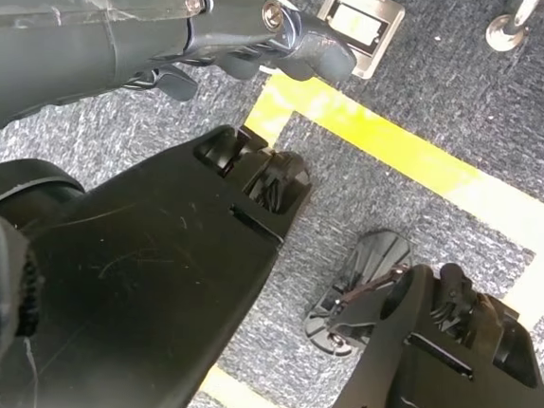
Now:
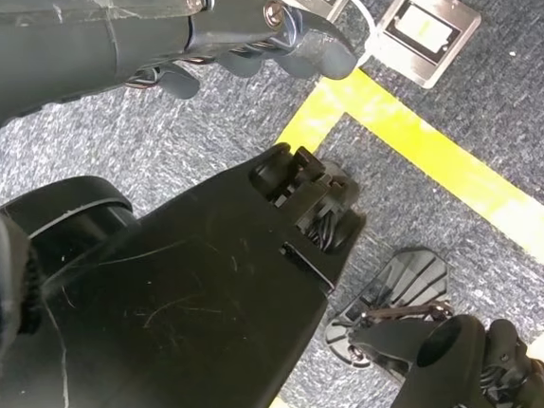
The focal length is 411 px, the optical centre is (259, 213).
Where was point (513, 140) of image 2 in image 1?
[451, 117]
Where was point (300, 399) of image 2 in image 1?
[290, 399]
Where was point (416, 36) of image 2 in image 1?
[349, 32]
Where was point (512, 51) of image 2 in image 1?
[437, 36]
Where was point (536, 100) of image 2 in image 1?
[465, 78]
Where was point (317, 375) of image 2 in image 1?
[303, 371]
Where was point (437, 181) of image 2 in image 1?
[388, 164]
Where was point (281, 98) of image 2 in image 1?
[232, 104]
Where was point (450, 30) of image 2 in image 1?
[379, 24]
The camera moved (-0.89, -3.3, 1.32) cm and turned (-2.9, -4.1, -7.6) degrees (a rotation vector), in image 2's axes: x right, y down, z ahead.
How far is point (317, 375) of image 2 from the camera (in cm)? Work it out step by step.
Match in image 1: (303, 371)
Lens distortion: small
Corrected for the turn = (303, 371) rotated by (2.9, 4.1, 7.6) degrees = (312, 355)
Disparity in y = 355 - 375 = -20 px
Pixels from centre = 355 - 213 = 142 px
Depth = (focal length * move down - pixels from centre * move ahead) / disparity = (411 * (-3.3) - 142 * 1.32) / (-20) = (-1356.3 - 187.44) / (-20) = -1543.74 / (-20) = 77.2 cm
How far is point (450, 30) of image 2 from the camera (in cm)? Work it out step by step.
Match in image 1: (379, 24)
Lens distortion: small
Corrected for the turn = (379, 24) rotated by (2.9, 4.1, 7.6) degrees = (442, 13)
Disparity in y = 13 - 30 = -17 px
Pixels from centre = 13 - 213 = -200 px
Depth = (focal length * move down - pixels from centre * move ahead) / disparity = (411 * (-3.3) - (-200) * 1.32) / (-17) = (-1356.3 - (-264)) / (-17) = -1092.3 / (-17) = 64.3 cm
